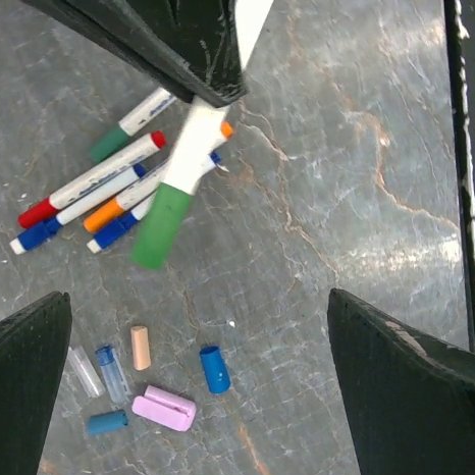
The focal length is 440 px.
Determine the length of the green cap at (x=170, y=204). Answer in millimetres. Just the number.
30
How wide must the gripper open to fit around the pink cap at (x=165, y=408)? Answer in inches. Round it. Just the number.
1
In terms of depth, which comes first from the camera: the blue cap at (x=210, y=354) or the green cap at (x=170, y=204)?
green cap
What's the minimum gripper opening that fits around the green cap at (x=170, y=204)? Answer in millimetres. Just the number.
13
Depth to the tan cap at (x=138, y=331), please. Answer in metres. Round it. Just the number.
0.32
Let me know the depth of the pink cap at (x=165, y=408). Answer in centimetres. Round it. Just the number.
32
